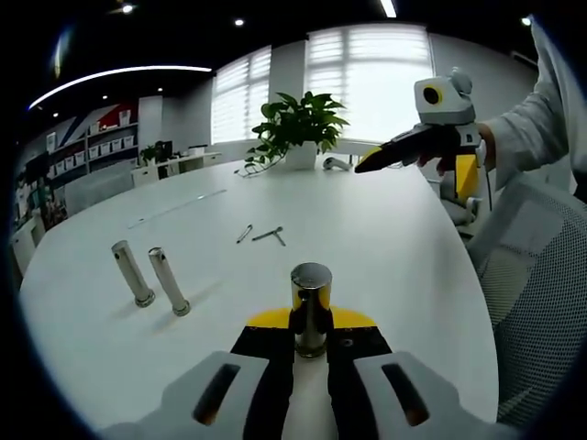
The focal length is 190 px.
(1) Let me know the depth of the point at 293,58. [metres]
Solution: Around 2.08 m.
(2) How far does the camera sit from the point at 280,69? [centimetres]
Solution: Around 225 cm.
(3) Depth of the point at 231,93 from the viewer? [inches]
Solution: Around 115 in.
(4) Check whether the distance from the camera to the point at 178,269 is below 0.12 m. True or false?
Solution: False.
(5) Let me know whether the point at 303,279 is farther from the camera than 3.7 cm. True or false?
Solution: True.
